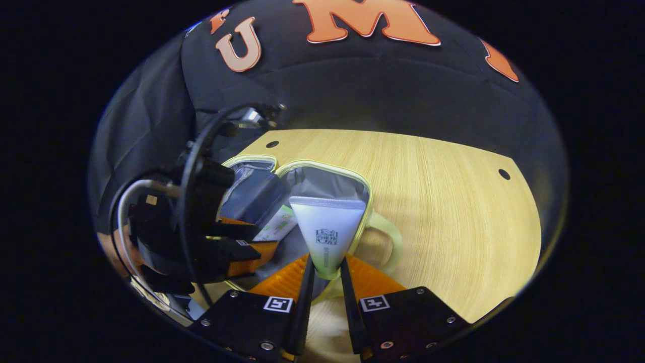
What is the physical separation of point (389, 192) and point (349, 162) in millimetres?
143

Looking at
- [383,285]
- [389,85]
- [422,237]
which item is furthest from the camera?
[389,85]

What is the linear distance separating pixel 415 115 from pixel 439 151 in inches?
6.42

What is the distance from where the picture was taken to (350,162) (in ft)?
1.32

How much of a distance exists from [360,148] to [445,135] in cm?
33.7

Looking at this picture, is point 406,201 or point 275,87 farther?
point 275,87

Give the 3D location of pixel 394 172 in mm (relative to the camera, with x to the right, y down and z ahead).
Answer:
(168, -64, 344)

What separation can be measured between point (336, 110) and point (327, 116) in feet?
0.15

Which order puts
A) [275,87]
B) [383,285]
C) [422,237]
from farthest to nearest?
[275,87]
[422,237]
[383,285]

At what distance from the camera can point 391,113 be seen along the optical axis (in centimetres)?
44.8

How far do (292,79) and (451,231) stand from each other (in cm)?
66.6

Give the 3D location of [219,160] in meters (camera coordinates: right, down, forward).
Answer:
(-0.455, -0.192, 0.642)

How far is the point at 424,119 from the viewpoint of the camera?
0.41 metres

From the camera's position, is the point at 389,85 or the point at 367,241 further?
the point at 389,85

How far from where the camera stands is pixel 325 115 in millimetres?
555

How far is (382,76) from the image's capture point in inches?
13.36

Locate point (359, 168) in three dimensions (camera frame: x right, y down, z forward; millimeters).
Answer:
(95, -78, 380)

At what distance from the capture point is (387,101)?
0.41 m

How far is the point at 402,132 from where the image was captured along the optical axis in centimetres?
50.2

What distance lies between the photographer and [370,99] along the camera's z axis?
1.411 feet

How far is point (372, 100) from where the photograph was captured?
431 millimetres

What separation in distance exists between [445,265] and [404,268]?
0.08 meters

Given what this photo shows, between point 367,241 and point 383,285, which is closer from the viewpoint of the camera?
point 383,285
